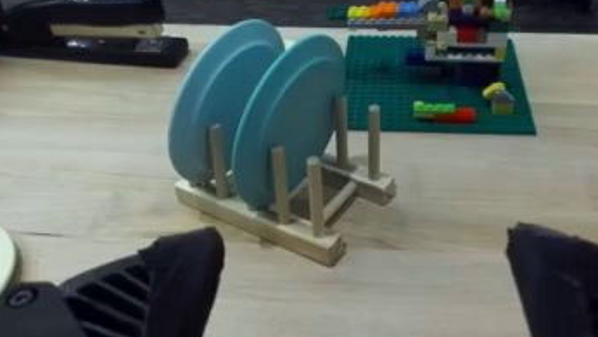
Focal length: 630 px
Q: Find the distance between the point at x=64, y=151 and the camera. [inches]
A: The depth is 19.9 inches.
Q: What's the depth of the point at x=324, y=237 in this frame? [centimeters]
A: The camera is 38.5 centimeters from the point at x=324, y=237.
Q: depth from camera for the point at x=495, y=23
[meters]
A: Approximately 0.484 meters.
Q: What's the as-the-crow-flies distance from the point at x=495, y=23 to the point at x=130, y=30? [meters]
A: Straight line: 0.329 meters.
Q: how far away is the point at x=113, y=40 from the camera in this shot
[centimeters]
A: 62.3 centimeters or so.
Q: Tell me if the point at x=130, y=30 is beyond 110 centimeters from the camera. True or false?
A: False.
